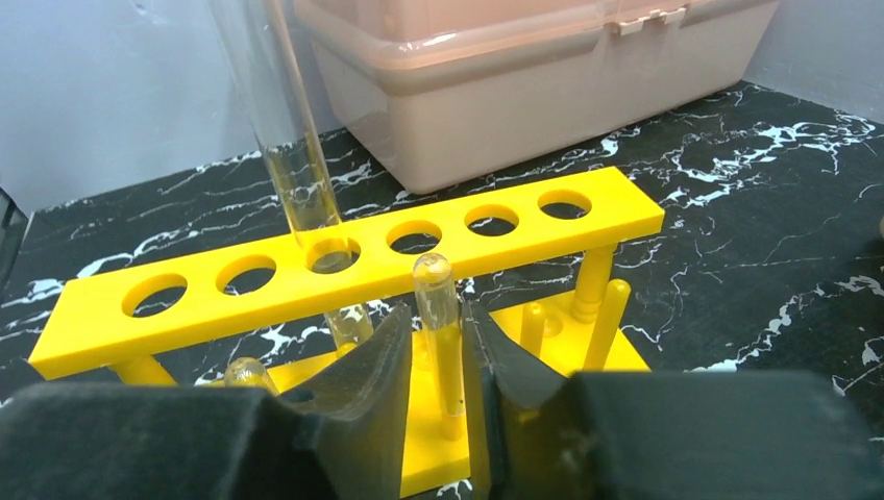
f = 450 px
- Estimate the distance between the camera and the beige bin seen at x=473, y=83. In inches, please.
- Around 12 inches.
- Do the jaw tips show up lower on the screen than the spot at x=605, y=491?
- No.
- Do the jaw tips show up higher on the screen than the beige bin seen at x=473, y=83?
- No.
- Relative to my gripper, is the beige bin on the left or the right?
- Right for the beige bin.
